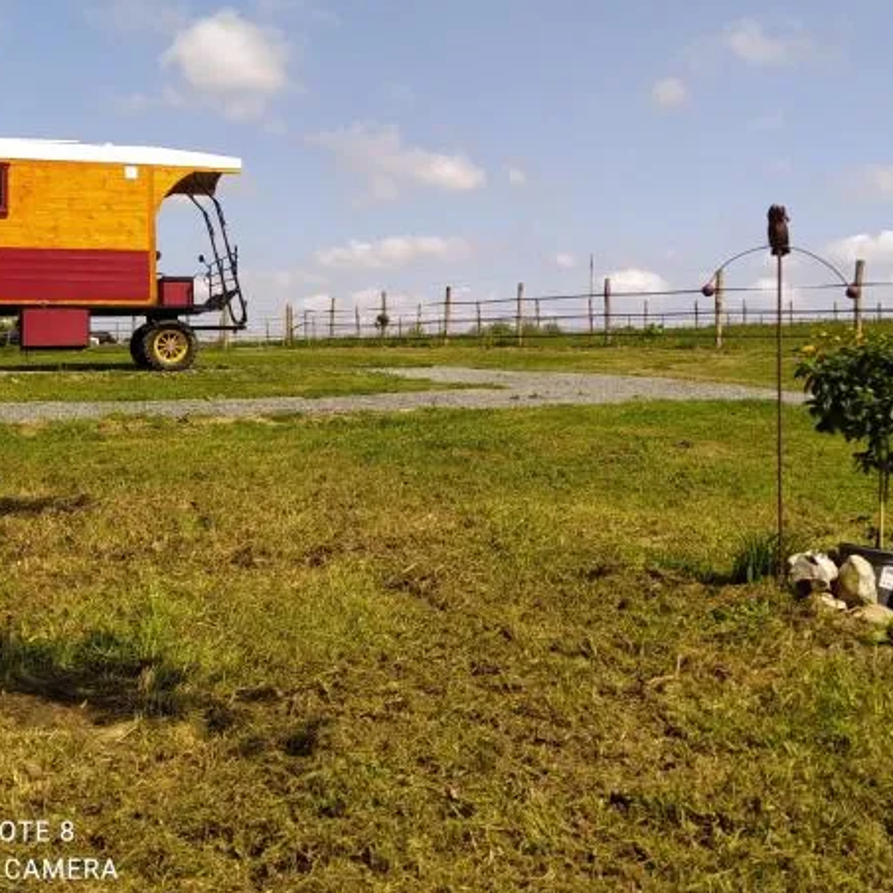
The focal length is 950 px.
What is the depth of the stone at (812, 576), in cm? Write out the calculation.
Edges: (787, 573), (838, 573)
Actual size ≈ 24.4 cm
Apparent size = 838 − 787 = 51 px
Depth = focal length × actual size ÷ apparent size = 950 × 24.4 ÷ 51 = 454.5 cm
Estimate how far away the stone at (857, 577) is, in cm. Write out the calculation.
Edges: (856, 554), (856, 607)
Actual size ≈ 24.5 cm
Apparent size = 607 − 554 = 53 px
Depth = focal length × actual size ÷ apparent size = 950 × 24.5 ÷ 53 = 439.2 cm
